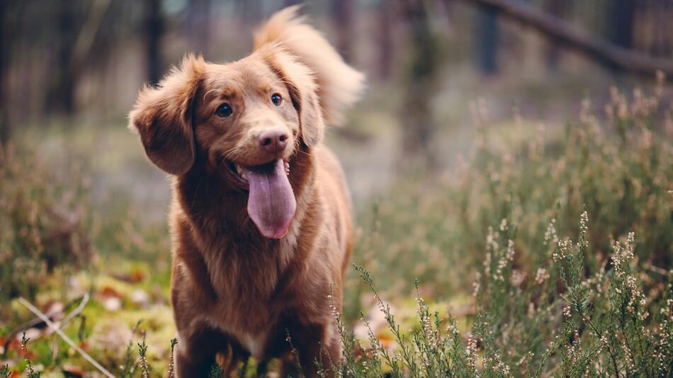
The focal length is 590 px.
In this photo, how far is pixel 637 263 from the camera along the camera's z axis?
312cm

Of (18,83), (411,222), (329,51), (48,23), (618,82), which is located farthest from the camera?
(18,83)

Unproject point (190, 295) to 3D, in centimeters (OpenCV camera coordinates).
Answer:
(-62, 45, 251)

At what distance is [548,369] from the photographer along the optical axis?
277 centimetres

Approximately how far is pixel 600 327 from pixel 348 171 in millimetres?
7562

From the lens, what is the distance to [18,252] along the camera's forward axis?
3.79m

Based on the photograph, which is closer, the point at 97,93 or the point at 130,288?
the point at 130,288

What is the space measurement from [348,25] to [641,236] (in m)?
16.7

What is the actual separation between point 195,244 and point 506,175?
203 cm

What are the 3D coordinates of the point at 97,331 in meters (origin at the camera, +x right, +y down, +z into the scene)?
(-1.33, 0.79, 3.30)

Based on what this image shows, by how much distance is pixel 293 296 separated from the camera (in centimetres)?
246

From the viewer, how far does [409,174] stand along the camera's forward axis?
7.43m

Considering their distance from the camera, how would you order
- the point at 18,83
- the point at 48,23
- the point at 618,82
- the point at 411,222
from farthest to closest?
the point at 18,83 → the point at 48,23 → the point at 618,82 → the point at 411,222

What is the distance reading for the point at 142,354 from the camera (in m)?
1.95

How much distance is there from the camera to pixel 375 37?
2400cm

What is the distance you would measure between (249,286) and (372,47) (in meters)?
24.5

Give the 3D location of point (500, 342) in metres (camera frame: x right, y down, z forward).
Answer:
(0.74, 0.70, 2.69)

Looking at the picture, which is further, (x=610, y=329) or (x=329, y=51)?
(x=329, y=51)

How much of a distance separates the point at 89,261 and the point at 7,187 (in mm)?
738

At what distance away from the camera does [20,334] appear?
326 centimetres

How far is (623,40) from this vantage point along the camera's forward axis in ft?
39.5

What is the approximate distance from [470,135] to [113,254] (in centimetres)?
908

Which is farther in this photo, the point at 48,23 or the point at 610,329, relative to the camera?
the point at 48,23
